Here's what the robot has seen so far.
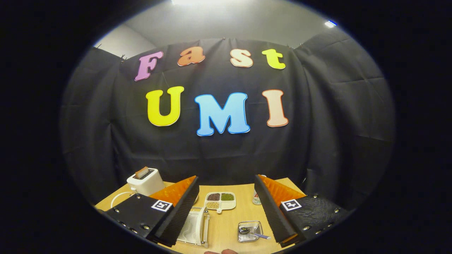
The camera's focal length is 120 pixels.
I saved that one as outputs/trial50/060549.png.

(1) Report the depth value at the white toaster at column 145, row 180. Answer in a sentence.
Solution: Its depth is about 40.7 cm.
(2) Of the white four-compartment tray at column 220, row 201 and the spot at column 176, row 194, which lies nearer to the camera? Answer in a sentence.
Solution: It looks like the spot at column 176, row 194 is nearer.
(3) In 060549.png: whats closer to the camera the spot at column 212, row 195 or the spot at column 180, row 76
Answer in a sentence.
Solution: That's the spot at column 212, row 195.
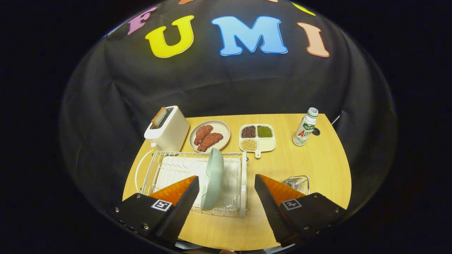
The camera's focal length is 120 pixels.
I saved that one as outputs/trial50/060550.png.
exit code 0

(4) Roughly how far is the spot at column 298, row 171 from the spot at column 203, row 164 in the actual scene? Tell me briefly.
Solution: About 37.1 cm.
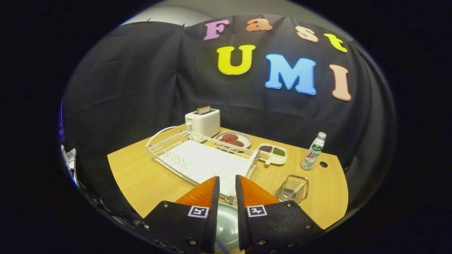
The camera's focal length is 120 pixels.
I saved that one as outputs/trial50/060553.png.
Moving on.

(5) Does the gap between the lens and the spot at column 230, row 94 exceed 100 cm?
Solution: No.
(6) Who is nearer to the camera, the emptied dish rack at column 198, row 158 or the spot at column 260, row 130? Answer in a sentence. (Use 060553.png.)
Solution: The nearer one is the emptied dish rack at column 198, row 158.
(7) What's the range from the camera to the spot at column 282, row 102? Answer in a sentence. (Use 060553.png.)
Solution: The spot at column 282, row 102 sits about 67.2 cm away.
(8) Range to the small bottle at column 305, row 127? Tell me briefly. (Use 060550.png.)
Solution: 34.8 cm or so.
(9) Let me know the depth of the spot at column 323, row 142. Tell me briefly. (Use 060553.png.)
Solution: Roughly 35.5 cm.
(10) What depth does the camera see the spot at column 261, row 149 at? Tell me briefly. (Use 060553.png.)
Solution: Looks like 57.7 cm.
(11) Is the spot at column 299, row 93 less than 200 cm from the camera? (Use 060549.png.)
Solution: Yes.
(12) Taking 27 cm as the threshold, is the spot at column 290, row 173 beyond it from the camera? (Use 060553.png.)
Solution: Yes.
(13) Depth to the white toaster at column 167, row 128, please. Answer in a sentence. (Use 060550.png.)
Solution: The depth is 43.2 cm.
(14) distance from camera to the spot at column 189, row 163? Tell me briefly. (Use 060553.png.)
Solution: Estimated at 44.0 cm.
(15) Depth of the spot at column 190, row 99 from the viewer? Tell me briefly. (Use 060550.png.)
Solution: Close to 64.7 cm.
